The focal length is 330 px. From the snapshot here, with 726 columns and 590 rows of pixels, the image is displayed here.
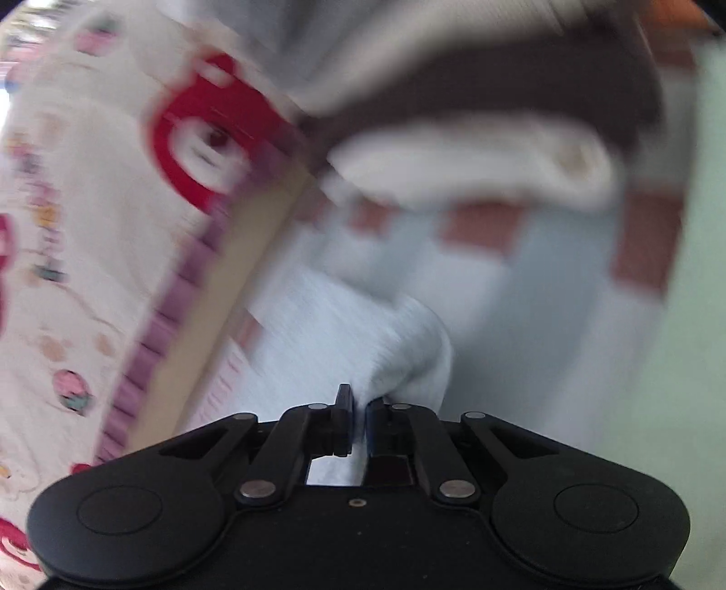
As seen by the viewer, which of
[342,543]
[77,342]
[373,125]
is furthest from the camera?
[77,342]

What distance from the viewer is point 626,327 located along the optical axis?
124mm

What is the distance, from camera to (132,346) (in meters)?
0.407

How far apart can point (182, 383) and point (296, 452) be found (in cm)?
47.1

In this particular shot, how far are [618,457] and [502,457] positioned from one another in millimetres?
93

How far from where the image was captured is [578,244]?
0.523ft

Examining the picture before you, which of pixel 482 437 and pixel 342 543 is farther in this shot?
pixel 482 437

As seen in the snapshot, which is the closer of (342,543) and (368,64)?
(342,543)

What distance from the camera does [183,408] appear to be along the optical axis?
0.471 meters

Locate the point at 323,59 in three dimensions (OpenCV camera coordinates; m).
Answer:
(-0.025, -0.177, 0.190)

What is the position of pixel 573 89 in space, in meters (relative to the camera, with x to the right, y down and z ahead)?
(0.094, -0.098, 0.103)

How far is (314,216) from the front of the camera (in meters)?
0.442

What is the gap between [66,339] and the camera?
35.1cm

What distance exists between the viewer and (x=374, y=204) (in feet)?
1.124

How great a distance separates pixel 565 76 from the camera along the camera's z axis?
10.2 cm

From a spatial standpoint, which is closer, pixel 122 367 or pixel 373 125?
pixel 373 125

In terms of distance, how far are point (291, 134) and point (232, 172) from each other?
0.104 meters

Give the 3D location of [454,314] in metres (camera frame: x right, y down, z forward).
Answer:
(0.060, 0.000, 0.210)

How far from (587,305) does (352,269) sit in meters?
0.215

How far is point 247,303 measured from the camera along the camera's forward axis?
0.476m

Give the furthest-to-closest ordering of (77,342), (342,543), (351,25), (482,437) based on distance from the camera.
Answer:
(77,342) > (351,25) > (482,437) > (342,543)

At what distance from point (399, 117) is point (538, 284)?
5.37 inches

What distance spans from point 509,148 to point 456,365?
129 millimetres
